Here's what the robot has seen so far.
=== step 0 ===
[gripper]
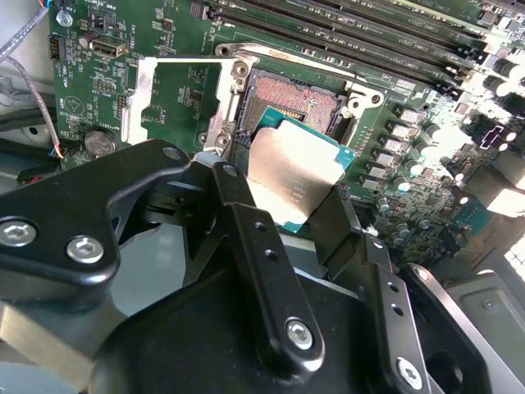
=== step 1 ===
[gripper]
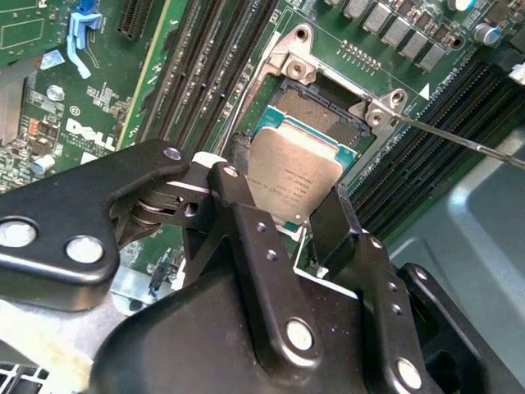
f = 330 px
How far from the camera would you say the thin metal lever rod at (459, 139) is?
0.120 m

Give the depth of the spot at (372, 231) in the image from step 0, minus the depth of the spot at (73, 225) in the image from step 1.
0.168 m

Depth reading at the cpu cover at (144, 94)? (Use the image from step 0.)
0.146 m

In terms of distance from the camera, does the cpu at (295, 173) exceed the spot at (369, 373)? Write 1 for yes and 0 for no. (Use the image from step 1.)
1

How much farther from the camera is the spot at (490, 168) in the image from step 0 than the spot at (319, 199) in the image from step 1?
0.063 m

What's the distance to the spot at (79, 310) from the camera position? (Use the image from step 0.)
0.061 m

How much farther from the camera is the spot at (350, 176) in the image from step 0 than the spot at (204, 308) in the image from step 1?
0.164 m

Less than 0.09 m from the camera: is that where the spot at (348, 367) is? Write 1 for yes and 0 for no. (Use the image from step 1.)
1

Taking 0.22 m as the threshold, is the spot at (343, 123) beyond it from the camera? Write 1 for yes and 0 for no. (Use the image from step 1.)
0

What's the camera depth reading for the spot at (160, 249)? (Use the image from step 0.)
0.216 m

